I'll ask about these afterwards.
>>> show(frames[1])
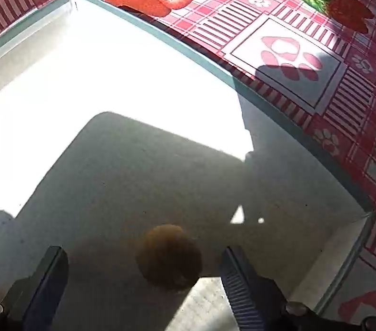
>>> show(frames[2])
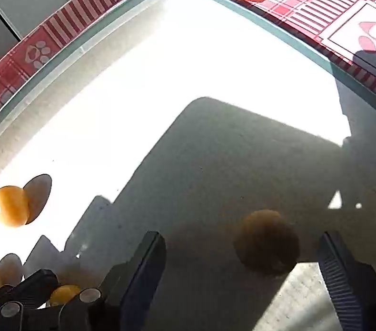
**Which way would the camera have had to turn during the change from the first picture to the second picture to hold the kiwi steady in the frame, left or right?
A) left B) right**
B)

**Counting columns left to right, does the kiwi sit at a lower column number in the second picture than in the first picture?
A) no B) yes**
A)

